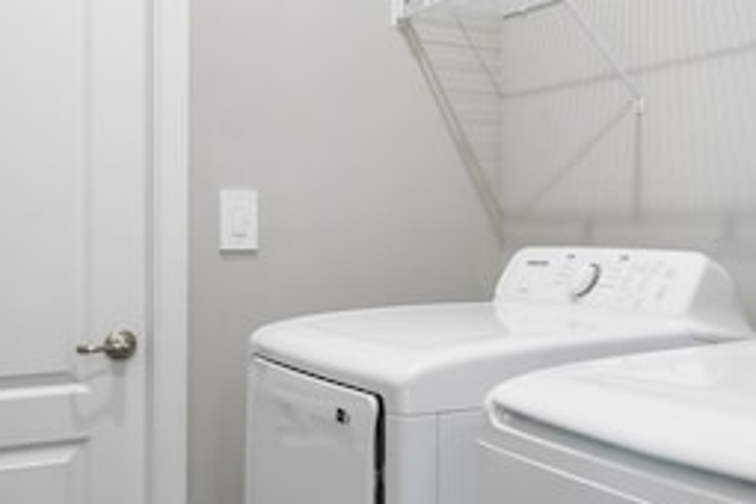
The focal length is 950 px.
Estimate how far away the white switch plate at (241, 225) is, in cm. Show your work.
Opposite edges: (238, 187), (238, 254)
True size ≈ 14.8 cm
Size in pixels = 254 - 187 = 67 px
Depth = focal length × true size / size in pixels = 950 × 14.8 / 67 = 209.9 cm
